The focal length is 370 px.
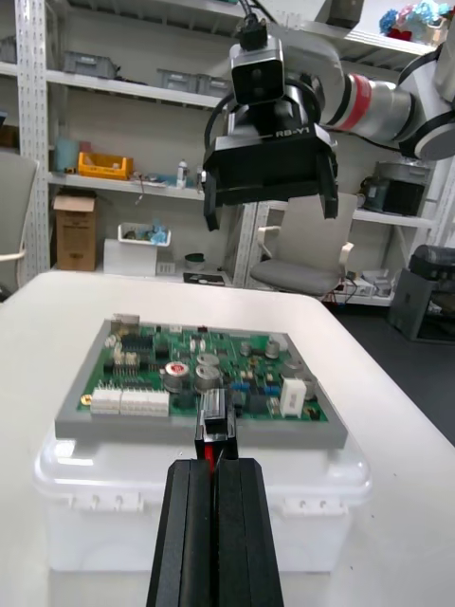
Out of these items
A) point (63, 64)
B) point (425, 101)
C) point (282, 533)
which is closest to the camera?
point (282, 533)

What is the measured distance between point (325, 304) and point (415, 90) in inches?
100.21

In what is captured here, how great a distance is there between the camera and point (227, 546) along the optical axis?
0.083 m

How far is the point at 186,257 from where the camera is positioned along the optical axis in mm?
2936

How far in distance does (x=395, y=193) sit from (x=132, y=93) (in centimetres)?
199.8

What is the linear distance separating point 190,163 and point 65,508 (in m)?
2.911

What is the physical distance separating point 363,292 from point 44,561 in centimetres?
289.1

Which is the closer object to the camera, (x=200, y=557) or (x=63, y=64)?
(x=200, y=557)

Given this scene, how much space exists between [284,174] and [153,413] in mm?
248

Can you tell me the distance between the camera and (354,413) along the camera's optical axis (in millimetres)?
545

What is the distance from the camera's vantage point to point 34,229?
254.4 centimetres

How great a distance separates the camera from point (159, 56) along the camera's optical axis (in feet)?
8.683

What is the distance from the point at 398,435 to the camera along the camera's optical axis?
1.668ft

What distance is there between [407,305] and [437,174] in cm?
101.5

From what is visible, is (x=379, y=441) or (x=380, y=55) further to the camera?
(x=380, y=55)

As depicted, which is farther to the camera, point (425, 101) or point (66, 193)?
point (66, 193)

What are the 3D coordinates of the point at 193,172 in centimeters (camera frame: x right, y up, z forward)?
(-23.9, 102.0, 291.0)

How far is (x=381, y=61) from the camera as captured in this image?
2666mm

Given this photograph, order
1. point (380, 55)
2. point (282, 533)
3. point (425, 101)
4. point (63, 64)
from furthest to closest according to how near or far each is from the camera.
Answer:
point (380, 55) > point (63, 64) > point (425, 101) > point (282, 533)

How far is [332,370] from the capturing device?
2.151ft

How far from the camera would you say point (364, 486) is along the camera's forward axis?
0.279m

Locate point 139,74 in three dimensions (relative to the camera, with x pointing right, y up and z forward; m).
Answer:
(-0.612, 1.651, 2.668)

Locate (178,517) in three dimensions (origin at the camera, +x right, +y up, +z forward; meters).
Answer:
(-0.011, -0.053, 0.090)
